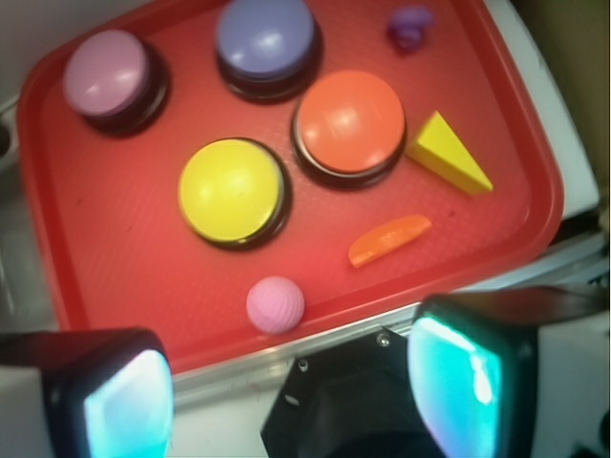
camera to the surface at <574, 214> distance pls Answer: Roughly 23.5 cm
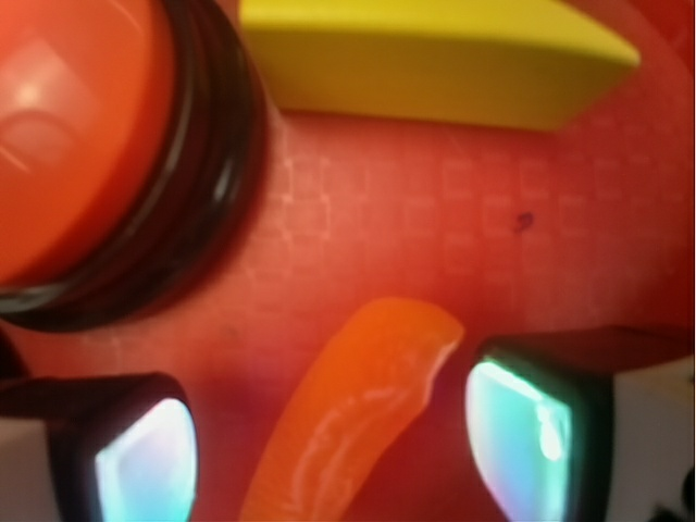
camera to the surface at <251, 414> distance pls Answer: Roughly 7.8 cm
